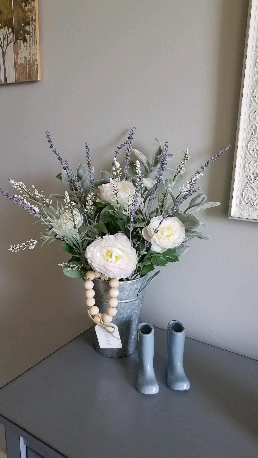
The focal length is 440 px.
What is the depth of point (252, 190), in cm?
100.3
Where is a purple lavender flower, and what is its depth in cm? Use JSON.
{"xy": [65, 166], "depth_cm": 101.0}
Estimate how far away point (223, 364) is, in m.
1.038
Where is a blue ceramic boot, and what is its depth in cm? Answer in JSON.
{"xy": [146, 360], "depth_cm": 95.9}
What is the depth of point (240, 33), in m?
0.982
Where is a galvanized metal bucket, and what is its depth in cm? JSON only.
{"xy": [123, 313], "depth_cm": 103.7}
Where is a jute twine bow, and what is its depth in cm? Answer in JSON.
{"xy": [103, 324], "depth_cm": 101.0}
